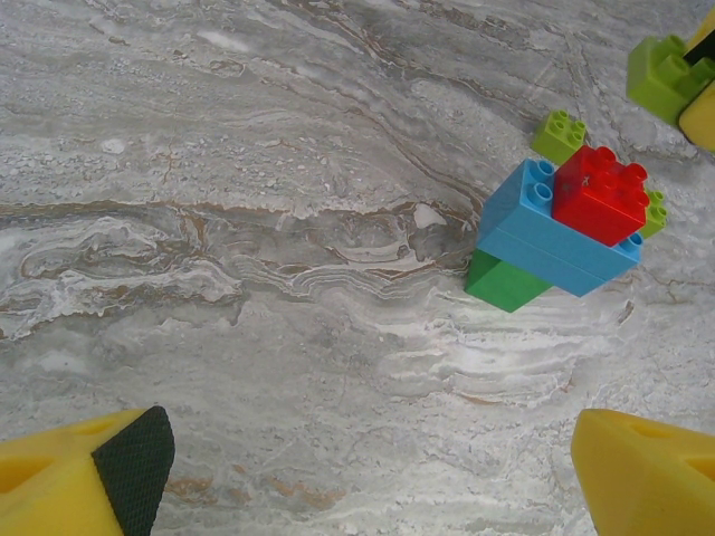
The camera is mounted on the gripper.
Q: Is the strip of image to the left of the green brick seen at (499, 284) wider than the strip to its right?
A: yes
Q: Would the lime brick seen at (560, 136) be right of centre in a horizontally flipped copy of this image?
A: no
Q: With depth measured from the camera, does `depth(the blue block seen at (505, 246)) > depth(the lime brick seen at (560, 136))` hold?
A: no
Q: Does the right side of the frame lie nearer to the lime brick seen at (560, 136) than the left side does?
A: yes
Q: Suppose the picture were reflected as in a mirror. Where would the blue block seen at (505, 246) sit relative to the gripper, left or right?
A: left
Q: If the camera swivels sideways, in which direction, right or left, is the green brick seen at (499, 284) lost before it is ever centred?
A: left
